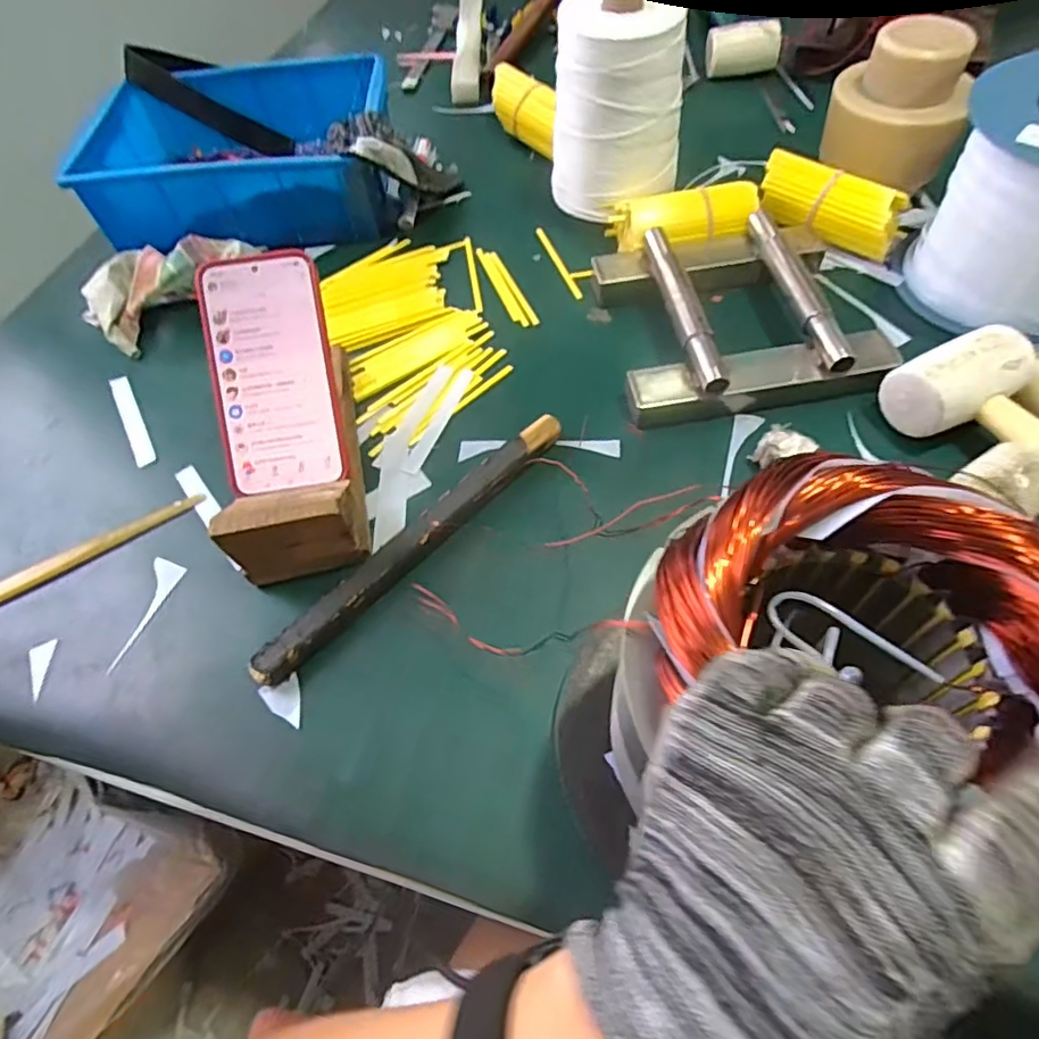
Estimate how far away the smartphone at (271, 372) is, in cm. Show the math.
Edges: (251, 256), (293, 490)
Real size across the view ≈ 16.6 cm
Size in the image = √((293 - 251)² + (490 - 256)²) = 238 px
Focal length ≈ 630 px
Depth = focal length × real size / size in the image = 630 × 16.6 / 238 = 43.9 cm
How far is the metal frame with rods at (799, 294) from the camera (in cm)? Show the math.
Edges: (626, 400), (900, 353)
Real size across the view ≈ 22.7 cm
Size in the image = √((900 - 626)² + (400 - 353)²) = 278 px
Depth = focal length × real size / size in the image = 630 × 22.7 / 278 = 51.4 cm
